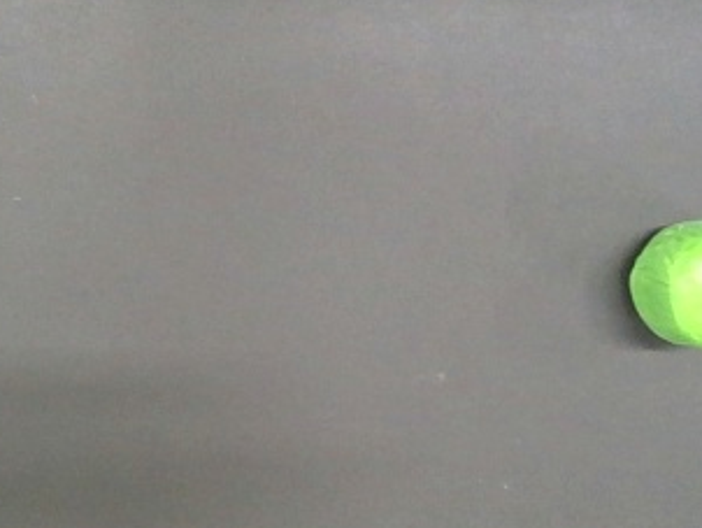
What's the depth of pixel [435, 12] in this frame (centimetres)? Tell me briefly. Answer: Estimated at 55.0 centimetres.
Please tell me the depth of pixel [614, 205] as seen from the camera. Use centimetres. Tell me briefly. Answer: About 57.0 centimetres.
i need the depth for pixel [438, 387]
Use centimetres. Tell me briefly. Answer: That's 58.3 centimetres.
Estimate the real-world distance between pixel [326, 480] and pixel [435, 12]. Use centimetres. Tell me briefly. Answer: Best guess: 30.5 centimetres.
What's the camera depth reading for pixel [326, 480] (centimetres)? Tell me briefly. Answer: That's 59.0 centimetres.
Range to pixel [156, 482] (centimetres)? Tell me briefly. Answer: Approximately 58.6 centimetres.
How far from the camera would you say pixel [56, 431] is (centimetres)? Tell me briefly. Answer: 57.9 centimetres.
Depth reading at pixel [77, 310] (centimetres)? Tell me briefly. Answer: That's 56.8 centimetres.
